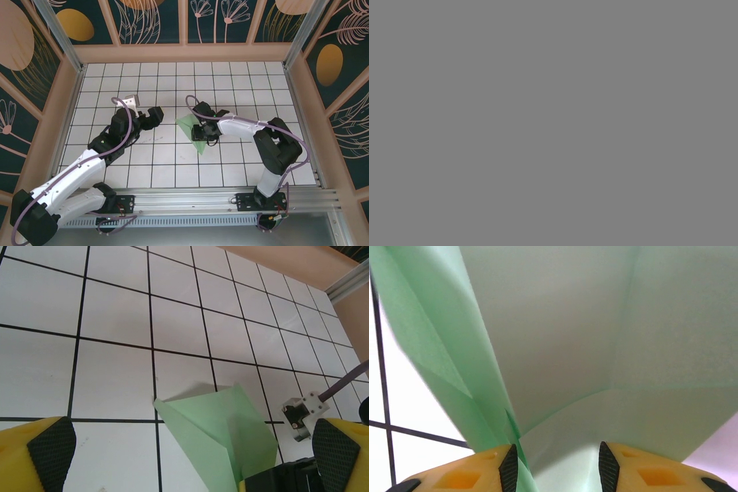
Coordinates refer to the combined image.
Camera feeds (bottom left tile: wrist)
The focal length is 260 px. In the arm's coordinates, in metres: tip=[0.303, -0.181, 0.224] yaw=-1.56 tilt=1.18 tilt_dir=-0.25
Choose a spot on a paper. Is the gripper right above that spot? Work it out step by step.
Paper: pixel (211, 429)
Going straight down, the gripper lands at: (71, 490)
Gap right in the image: about 0.159 m
Gap up in the image: about 0.081 m
Image right, in the arm's axes = (cos(yaw), sin(yaw)) = (cos(-1.56), sin(-1.56)) = (0.011, -1.000)
Image up, in the arm's axes = (-sin(yaw), cos(yaw)) = (1.000, 0.011)
Move = gap right * image right + gap up * image up = 0.159 * (0.011, -1.000) + 0.081 * (1.000, 0.011) = (0.083, -0.158) m
Target = tip + move = (0.303, -0.181) + (0.083, -0.158) = (0.386, -0.339) m
Length of the move = sqrt(0.083^2 + (-0.158)^2) = 0.178 m
Lined up (within 0.02 m)? 0.178 >= 0.02, so no
